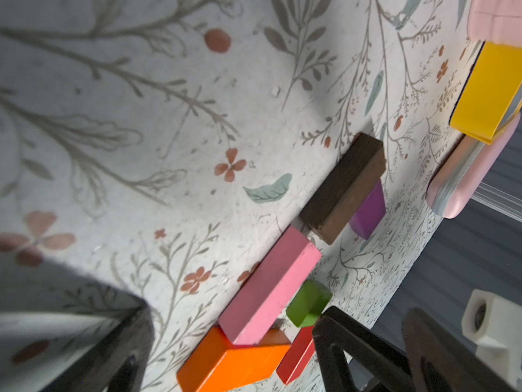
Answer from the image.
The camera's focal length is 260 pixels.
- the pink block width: 0.03 meters
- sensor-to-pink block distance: 0.13 meters
